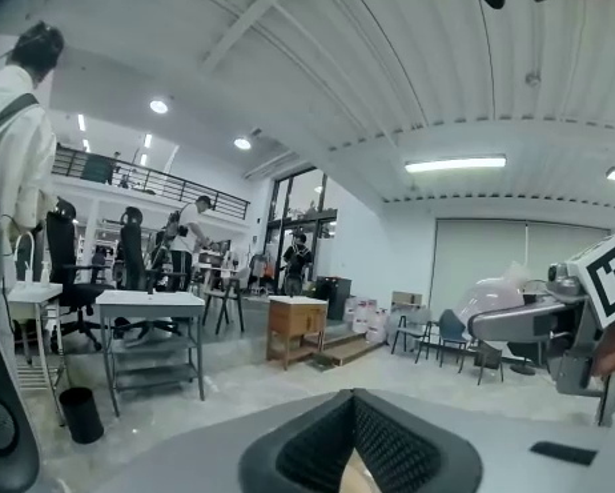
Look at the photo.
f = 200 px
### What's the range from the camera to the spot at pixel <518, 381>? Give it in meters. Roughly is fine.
1.31 m

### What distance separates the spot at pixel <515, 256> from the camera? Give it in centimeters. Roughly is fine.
237 cm

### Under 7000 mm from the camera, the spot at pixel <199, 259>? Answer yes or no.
yes

